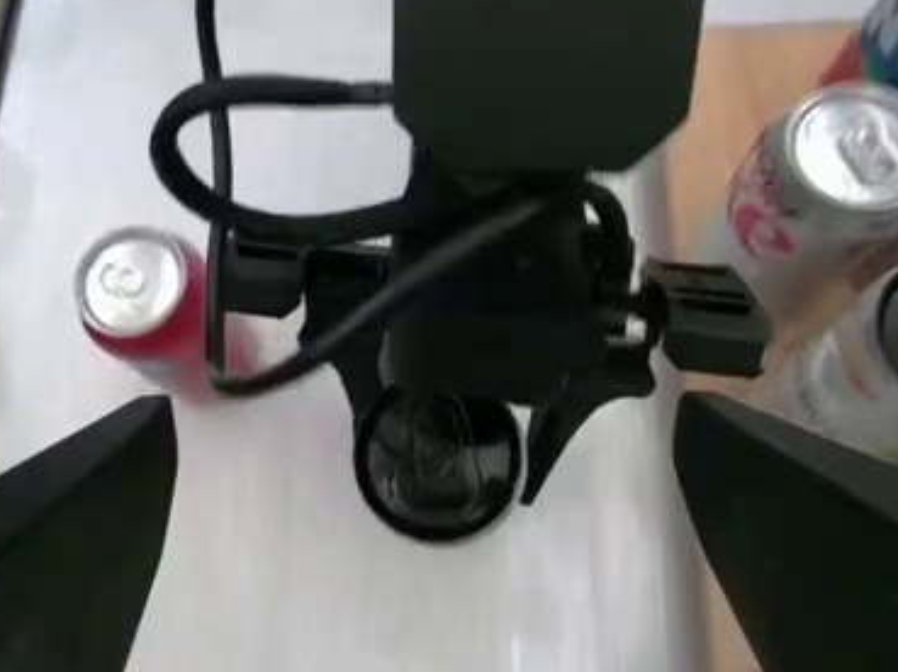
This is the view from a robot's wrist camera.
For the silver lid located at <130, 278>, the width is 5.1cm.
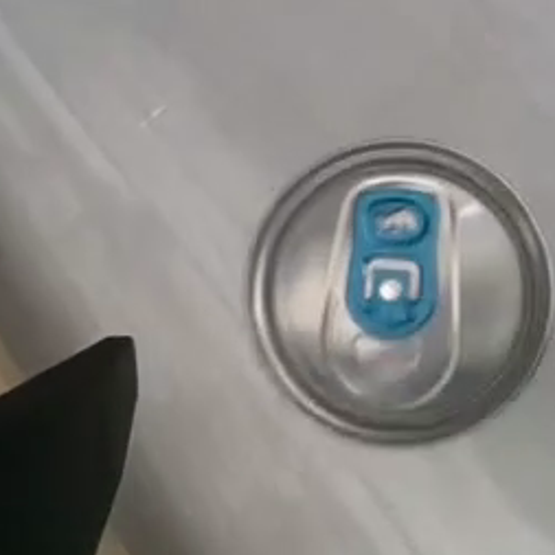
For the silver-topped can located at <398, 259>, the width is 10.7cm.
